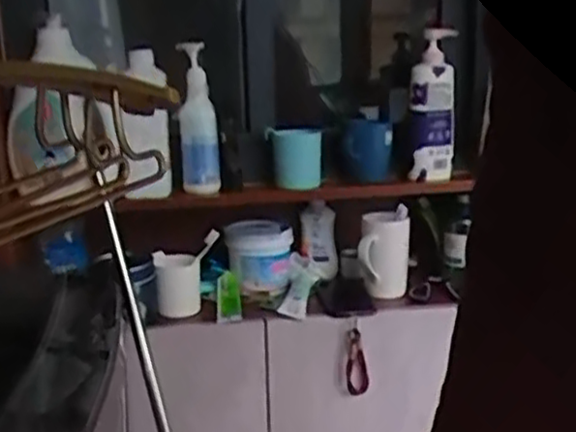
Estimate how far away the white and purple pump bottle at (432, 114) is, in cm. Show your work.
Edges: (434, 27), (428, 181)
Real size ≈ 26.1 cm
Size in pixels = sqrt((434 - 428)^2 + (181 - 27)^2) = 154 px
Focal length ≈ 720 px
Depth = focal length * real size / size in pixels = 720 * 26.1 / 154 = 122.0 cm
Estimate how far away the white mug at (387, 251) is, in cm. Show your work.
Edges: (399, 203), (395, 299)
Real size ≈ 17.1 cm
Size in pixels = sqrt((399 - 395)^2 + (299 - 203)^2) = 96 px
Depth = focal length * real size / size in pixels = 720 * 17.1 / 96 = 128.3 cm
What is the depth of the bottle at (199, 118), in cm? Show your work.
Edges: (191, 41), (203, 195)
Real size ≈ 25.8 cm
Size in pixels = sqrt((203 - 191)^2 + (195 - 41)^2) = 154 px
Depth = focal length * real size / size in pixels = 720 * 25.8 / 154 = 120.6 cm
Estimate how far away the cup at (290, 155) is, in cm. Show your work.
Edges: (294, 128), (294, 190)
Real size ≈ 10.7 cm
Size in pixels = 190 - 128 = 62 px
Depth = focal length * real size / size in pixels = 720 * 10.7 / 62 = 124.3 cm
